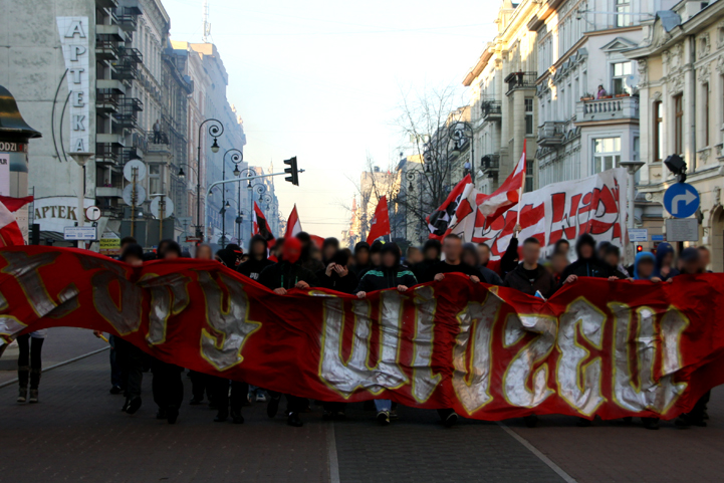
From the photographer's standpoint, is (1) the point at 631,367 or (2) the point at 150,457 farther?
(1) the point at 631,367

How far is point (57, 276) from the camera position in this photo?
10975mm

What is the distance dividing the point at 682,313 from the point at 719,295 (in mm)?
457

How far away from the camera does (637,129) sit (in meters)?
53.7

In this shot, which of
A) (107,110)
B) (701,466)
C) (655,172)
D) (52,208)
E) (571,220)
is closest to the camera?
(701,466)

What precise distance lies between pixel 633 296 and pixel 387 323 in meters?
2.77

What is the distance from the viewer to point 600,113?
5448cm

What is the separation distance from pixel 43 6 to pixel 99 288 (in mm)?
55168

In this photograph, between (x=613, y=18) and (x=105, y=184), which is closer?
(x=613, y=18)

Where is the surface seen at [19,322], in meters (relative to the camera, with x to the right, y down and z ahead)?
(-3.66, 0.87, 10.80)

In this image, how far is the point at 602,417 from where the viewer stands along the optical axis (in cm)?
1090

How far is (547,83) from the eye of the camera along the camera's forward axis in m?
68.8

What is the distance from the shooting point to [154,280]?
1108 cm

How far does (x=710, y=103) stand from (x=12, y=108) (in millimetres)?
27306

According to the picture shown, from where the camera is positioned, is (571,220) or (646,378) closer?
(646,378)

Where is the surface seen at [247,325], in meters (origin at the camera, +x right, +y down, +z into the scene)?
(-1.26, 0.93, 11.18)

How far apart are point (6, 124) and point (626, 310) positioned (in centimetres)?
1223

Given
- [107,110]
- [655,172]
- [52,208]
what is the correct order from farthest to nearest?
[107,110]
[655,172]
[52,208]

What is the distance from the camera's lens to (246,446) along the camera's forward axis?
9641 mm

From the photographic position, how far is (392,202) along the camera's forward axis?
6872 centimetres

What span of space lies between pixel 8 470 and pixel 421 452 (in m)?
3.57

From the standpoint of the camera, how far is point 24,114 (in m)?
60.3

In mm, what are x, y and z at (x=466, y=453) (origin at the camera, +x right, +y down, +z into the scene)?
(950, 1928, 9218)
